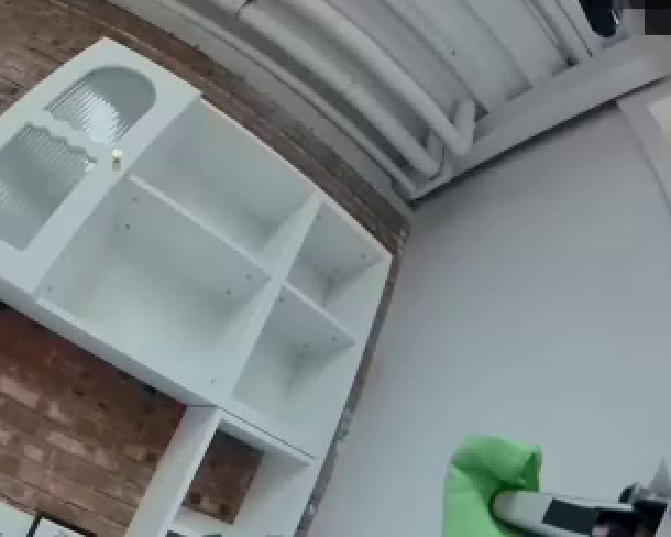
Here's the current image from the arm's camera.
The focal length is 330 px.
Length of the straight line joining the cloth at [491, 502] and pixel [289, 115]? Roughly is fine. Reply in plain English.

The real-world distance between the cloth at [491, 502] and pixel [289, 115] is approximately 163cm.

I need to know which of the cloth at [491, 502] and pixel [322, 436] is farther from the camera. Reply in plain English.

Of the cloth at [491, 502] and pixel [322, 436], the one farther from the camera is pixel [322, 436].

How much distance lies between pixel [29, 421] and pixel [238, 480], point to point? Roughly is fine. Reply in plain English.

Pixel [29, 421] and pixel [238, 480] sit about 62cm from each other.

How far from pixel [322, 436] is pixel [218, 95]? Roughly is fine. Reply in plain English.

As the crow flies, pixel [218, 95] to pixel [322, 436] is 135cm.

